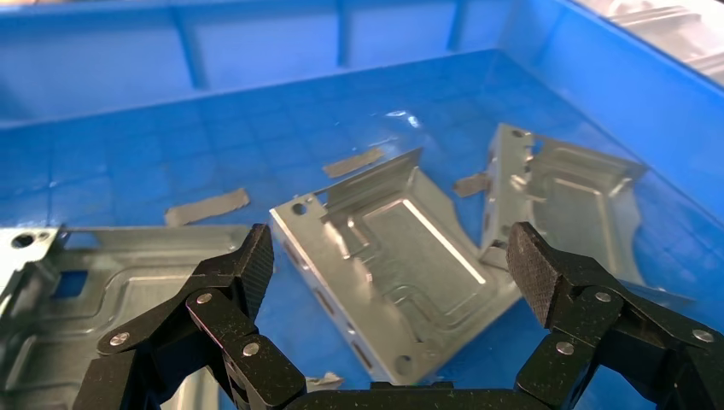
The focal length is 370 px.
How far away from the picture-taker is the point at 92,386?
78 mm

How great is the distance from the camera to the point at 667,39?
0.495 m

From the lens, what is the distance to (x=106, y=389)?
7.7cm

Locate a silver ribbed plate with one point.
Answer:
[388,266]

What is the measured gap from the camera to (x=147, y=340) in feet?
0.301

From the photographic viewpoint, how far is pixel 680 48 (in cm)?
48.2

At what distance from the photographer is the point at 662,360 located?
9.5cm
